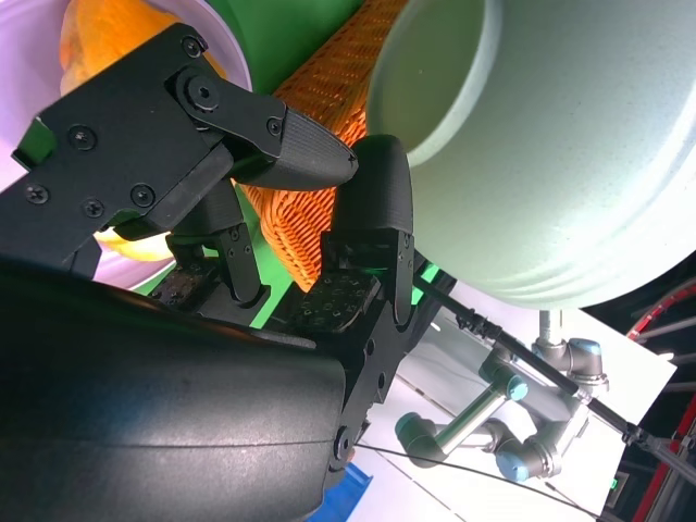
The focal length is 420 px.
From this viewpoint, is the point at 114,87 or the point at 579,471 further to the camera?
the point at 579,471

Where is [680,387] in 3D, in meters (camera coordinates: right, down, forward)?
(3.097, 1.214, 3.967)

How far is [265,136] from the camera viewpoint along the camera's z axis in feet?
0.269

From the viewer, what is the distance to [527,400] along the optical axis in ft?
5.408

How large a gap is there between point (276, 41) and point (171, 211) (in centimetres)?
31.5

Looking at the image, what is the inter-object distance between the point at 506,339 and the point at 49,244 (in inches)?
36.51

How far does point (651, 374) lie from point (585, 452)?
0.454 m

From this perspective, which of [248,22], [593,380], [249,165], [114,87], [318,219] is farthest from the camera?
[593,380]

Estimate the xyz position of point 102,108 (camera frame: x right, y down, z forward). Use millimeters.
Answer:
(-37, -23, 62)

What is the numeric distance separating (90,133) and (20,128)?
0.197 m

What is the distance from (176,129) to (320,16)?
346mm

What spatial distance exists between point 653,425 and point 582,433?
10.680 feet

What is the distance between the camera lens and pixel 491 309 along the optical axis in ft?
6.572

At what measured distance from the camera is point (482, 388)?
1819 mm

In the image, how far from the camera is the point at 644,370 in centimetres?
180.6

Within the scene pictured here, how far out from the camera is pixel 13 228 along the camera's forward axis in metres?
0.054

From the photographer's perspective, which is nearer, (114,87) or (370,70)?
(114,87)

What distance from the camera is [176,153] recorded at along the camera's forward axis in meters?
0.071

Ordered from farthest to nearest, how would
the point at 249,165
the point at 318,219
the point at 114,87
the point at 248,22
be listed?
the point at 318,219, the point at 248,22, the point at 249,165, the point at 114,87

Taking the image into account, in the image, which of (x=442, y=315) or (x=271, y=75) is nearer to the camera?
(x=271, y=75)

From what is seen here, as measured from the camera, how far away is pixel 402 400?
1.930 m

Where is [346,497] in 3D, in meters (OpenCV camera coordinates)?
(-0.017, 0.531, 0.938)

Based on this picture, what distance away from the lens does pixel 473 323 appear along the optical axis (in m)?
0.906
